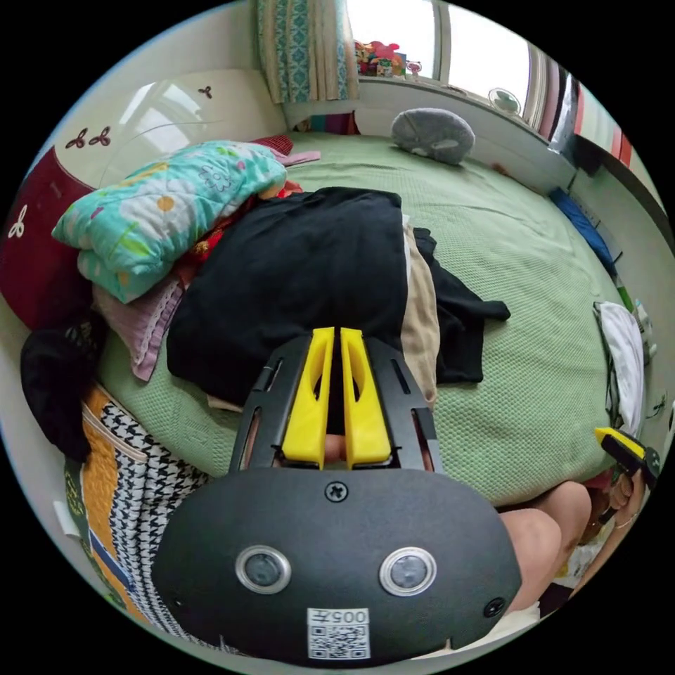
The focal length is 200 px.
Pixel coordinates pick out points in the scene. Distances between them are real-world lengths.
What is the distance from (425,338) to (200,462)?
37.3 centimetres

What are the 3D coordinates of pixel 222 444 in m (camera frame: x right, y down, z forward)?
(-0.170, 0.146, 0.232)

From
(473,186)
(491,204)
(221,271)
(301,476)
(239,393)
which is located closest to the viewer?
(301,476)

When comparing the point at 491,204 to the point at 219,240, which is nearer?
the point at 219,240

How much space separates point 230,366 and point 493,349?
0.39 metres

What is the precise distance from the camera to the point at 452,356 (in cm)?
26.1

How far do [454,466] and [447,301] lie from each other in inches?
9.49

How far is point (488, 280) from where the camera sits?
12.88 inches

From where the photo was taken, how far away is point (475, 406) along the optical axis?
9.68 inches

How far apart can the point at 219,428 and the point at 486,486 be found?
40.9 cm

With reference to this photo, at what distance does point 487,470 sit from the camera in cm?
20.8

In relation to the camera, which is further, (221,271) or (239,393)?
(221,271)

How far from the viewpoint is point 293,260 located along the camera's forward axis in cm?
22.6

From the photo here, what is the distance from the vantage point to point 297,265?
0.22 m

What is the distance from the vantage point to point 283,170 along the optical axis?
0.37 metres

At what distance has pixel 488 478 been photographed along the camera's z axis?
0.20m

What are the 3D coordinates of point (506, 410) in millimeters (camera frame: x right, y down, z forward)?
(263, 107, 235)

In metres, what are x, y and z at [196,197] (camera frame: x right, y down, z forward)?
(-0.244, -0.246, 0.224)

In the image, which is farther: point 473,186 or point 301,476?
point 473,186

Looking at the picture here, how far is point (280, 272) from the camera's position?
8.76 inches

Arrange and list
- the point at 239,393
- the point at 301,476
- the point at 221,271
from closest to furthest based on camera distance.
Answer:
1. the point at 301,476
2. the point at 239,393
3. the point at 221,271

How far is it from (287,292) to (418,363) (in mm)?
160

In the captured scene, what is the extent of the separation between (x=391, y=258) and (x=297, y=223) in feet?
0.53
